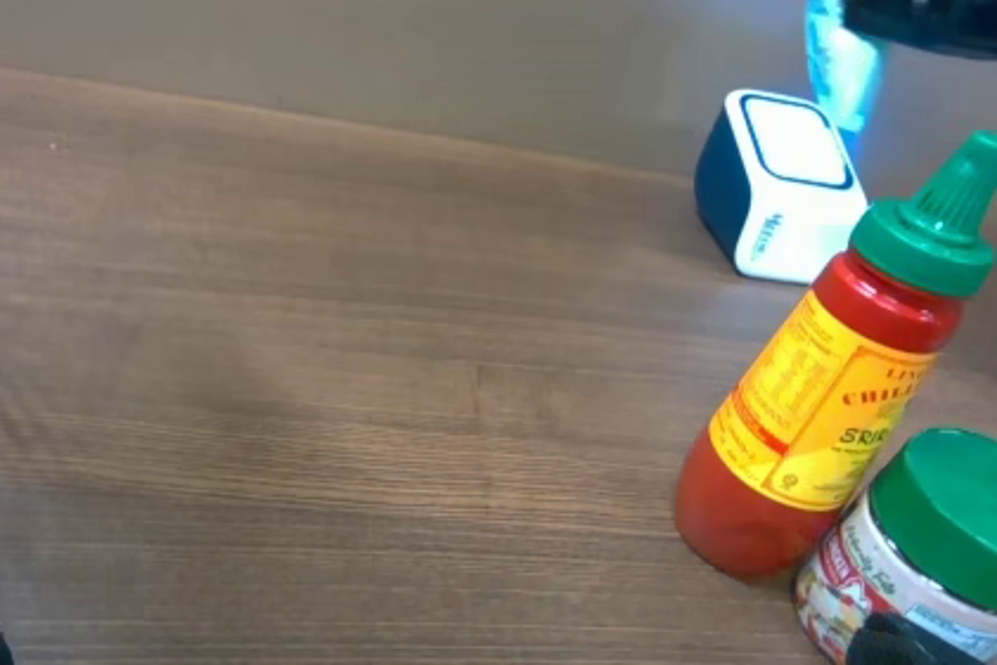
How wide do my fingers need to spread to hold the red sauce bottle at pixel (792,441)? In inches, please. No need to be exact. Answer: 2 inches
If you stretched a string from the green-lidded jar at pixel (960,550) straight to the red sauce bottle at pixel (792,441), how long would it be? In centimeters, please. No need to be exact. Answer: 6 centimeters
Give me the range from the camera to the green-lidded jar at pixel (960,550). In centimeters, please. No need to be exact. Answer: 24 centimeters
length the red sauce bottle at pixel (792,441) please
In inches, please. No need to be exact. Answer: 7 inches
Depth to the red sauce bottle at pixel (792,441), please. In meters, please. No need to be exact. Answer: 0.27 meters
